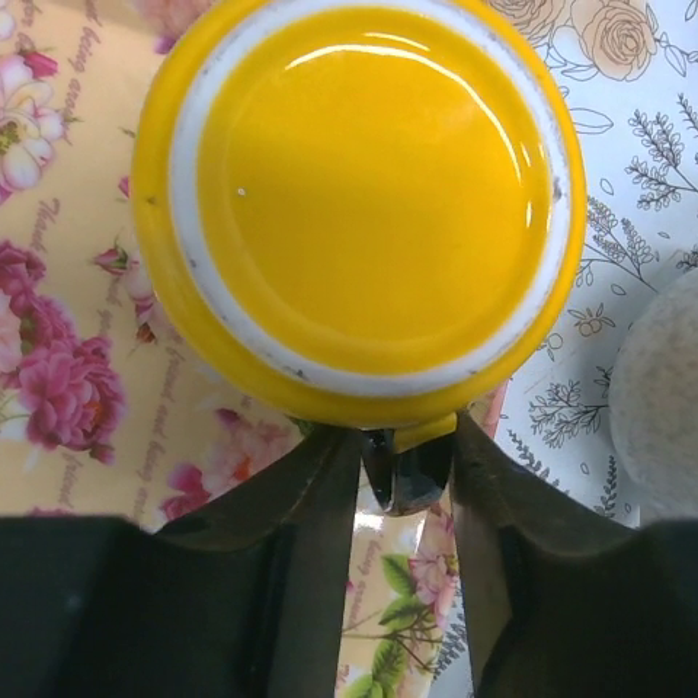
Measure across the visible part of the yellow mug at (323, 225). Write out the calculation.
Real span ~ 8.1 cm
Endpoints: (137, 225), (585, 225)
Span in the image = 585 - 137 = 448 px
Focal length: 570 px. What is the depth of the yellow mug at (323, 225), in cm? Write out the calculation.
Depth = focal length * real span / span in the image = 570 * 8.1 / 448 = 10.3 cm
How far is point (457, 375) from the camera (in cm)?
10.4
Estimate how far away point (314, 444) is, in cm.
11.3
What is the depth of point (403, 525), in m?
0.195
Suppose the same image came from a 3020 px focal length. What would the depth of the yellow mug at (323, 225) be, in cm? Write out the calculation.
Depth = focal length * real span / span in the image = 3020 * 8.1 / 448 = 54.6 cm
